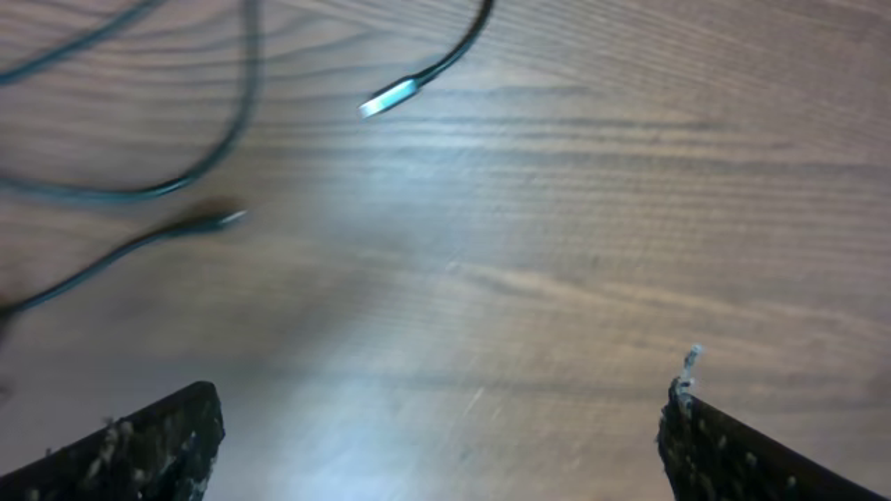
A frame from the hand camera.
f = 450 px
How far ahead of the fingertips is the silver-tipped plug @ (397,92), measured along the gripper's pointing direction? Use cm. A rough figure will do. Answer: 19
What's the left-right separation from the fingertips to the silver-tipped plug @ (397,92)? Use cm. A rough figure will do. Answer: 3 to the left
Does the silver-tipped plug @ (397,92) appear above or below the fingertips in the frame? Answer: above
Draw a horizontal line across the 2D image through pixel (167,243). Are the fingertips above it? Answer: no
